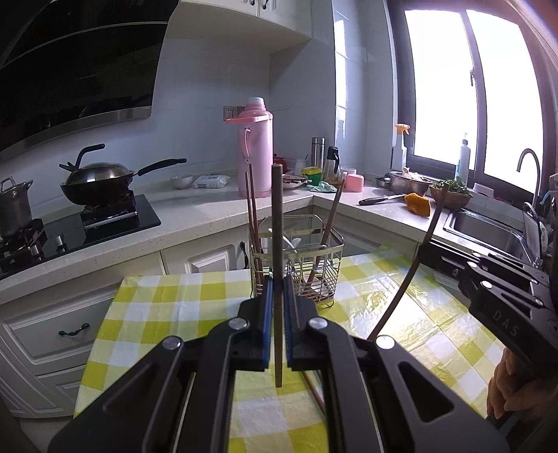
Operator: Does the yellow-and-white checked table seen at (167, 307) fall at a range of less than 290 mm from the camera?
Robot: no
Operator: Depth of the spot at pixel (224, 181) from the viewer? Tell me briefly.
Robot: 944 mm from the camera.
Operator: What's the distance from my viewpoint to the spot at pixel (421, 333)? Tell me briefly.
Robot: Roughly 314 mm.
